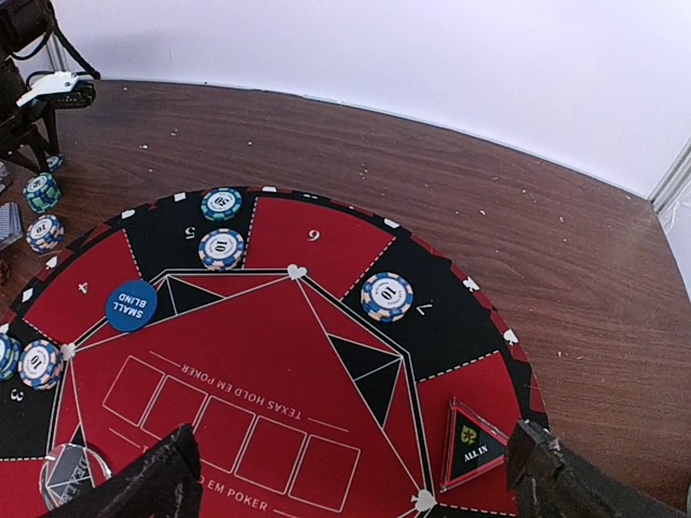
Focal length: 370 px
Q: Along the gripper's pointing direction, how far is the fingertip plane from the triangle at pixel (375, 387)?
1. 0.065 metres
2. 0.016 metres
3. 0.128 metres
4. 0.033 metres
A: 3.
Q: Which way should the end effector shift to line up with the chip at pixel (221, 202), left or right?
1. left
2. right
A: 1.
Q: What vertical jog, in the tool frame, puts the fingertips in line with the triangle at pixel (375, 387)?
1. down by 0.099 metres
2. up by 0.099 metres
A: 1.
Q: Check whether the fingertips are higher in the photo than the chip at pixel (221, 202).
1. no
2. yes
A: 1.
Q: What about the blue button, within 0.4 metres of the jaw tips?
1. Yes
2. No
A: 1.
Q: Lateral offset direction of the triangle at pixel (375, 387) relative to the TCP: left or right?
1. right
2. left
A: 1.
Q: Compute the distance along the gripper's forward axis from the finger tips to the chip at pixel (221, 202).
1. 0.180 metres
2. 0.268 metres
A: 2.
